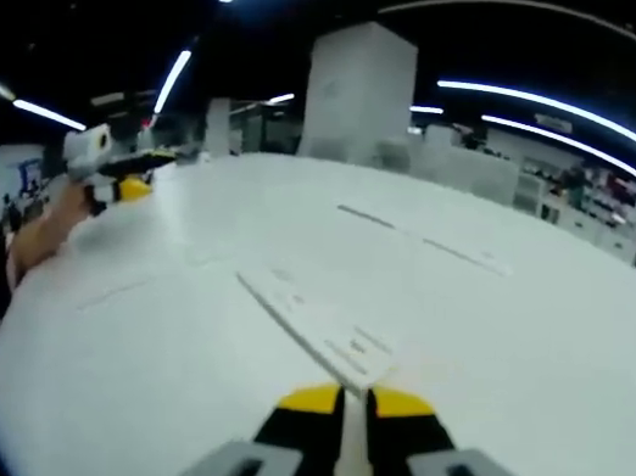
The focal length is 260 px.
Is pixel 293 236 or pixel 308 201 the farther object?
pixel 308 201

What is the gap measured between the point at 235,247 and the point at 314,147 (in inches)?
120.85

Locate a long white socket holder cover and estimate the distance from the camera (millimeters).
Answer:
(306, 319), 158 millimeters

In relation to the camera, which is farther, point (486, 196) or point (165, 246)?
point (486, 196)

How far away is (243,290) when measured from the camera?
0.622 feet

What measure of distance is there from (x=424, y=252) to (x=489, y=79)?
4.791 meters

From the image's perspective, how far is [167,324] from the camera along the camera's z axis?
148 millimetres

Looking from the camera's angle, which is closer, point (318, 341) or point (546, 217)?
point (318, 341)

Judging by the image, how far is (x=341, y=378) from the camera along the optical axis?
116mm

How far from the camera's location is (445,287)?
0.628 feet

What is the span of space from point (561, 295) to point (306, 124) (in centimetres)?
349.6

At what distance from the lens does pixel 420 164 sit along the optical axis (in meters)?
1.025

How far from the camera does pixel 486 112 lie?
361.7 cm

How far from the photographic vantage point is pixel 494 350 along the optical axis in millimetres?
123

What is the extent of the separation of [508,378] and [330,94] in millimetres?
3357

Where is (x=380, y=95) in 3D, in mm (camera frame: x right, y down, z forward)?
(699, -1768, 2723)

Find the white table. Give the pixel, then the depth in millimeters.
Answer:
(525, 370), 101 millimeters

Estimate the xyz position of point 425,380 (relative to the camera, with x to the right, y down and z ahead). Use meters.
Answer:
(0.055, 0.074, 0.110)

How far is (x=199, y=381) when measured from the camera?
109 millimetres
